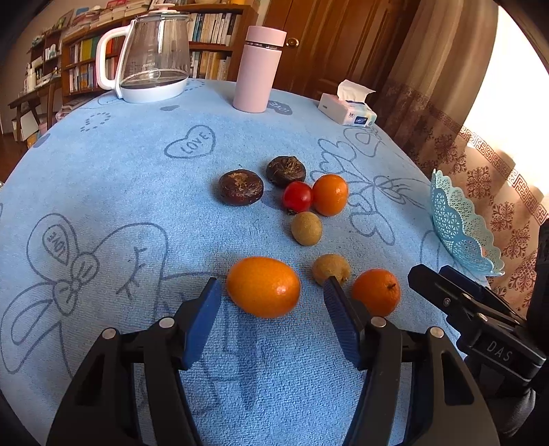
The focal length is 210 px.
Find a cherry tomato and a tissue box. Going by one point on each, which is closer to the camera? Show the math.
Cherry tomato: pixel (298, 194), depth ≈ 18.1 cm
Tissue box: pixel (346, 113), depth ≈ 38.8 cm
Compare the depths: 18.1 < 38.8
Closer to the camera: cherry tomato
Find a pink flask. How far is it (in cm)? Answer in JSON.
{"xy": [264, 45], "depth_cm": 23.8}
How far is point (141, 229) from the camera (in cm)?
14.0
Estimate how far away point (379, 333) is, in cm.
6.4
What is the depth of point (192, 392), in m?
0.08
